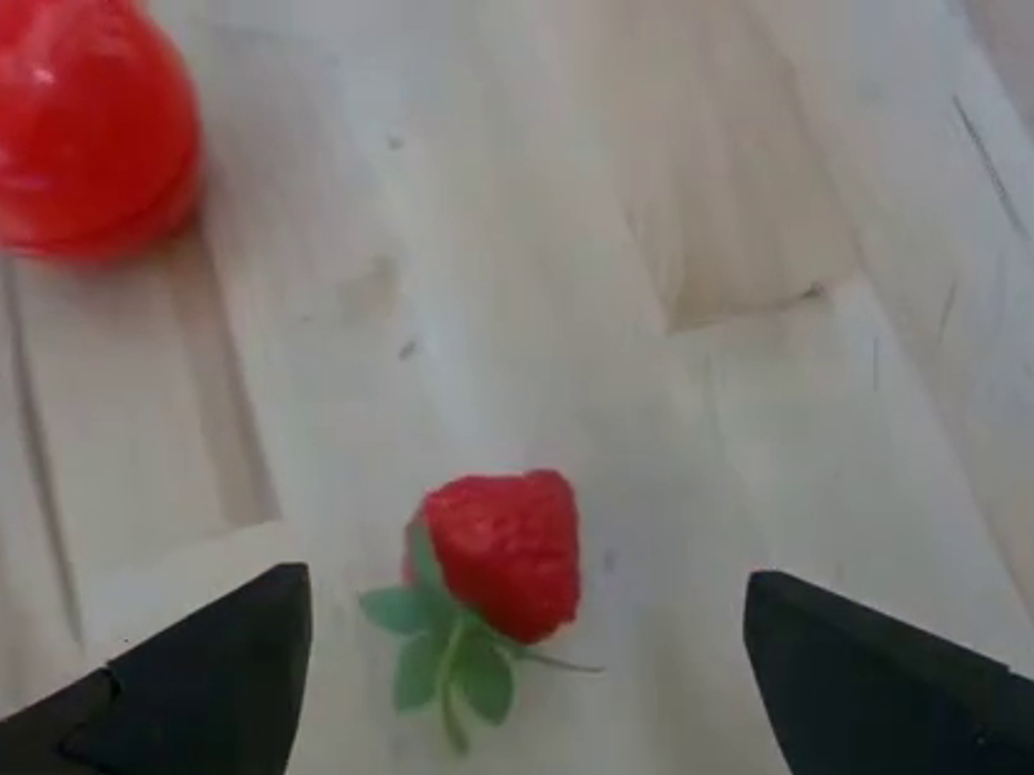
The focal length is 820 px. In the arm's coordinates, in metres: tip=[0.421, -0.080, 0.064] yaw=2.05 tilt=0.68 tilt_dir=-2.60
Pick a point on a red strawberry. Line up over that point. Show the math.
Red strawberry: at (500, 558)
Going straight down, the gripper lands at: (527, 624)
Offset right in the picture ≈ -0.004 m
Offset up in the picture ≈ 0.010 m
Picture right, in the arm's axes = (cos(yaw), sin(yaw)) = (cos(2.05), sin(2.05)) = (-0.461, 0.887)
Picture up, in the arm's axes = (-sin(yaw), cos(yaw)) = (-0.887, -0.461)
Move = offset right × picture right + offset up × picture up = -0.004 × (-0.461, 0.887) + 0.010 × (-0.887, -0.461) = (-0.007, -0.008) m
Target = tip + move = (0.421, -0.080) + (-0.007, -0.008) = (0.414, -0.088) m
Distance to move = √((-0.007)² + (-0.008)²) = 0.011 m
Already lined up (within 0.02 m)? 0.011 < 0.02, so yes
